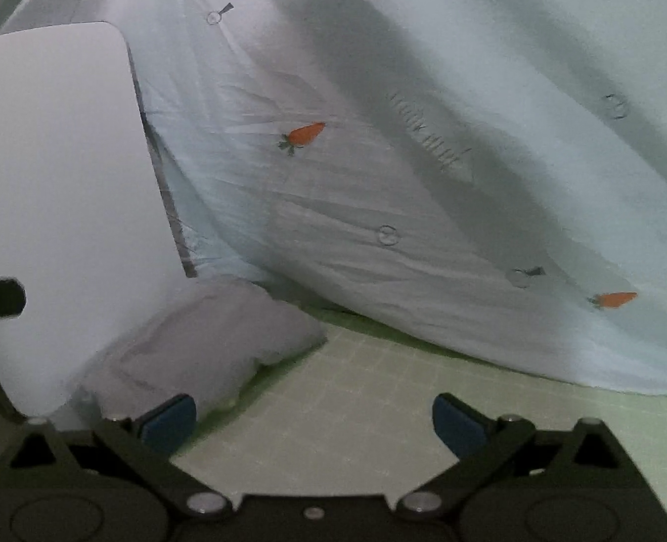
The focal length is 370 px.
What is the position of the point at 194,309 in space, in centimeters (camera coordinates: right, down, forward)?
(-22.3, 6.0, 56.2)

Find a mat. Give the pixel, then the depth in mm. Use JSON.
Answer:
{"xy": [376, 399], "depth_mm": 432}

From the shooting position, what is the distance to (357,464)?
347 millimetres

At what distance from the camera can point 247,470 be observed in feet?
1.120

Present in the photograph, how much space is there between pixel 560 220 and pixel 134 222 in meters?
0.612

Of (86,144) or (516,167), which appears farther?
(86,144)

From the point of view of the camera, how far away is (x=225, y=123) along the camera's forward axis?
0.515 meters

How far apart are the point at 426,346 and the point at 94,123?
0.613 meters

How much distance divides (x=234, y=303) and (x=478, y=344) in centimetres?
37.6

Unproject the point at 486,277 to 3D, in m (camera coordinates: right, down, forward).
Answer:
(0.205, 0.005, 0.467)

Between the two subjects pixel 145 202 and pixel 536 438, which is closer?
pixel 536 438

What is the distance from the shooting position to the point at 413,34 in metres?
0.367

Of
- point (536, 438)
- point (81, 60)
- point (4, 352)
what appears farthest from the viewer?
point (81, 60)

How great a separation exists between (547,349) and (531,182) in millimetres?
232

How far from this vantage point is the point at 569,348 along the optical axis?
0.431 metres

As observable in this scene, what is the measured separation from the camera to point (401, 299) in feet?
1.675

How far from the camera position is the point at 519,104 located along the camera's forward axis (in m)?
0.346

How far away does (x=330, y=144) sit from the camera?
0.483m
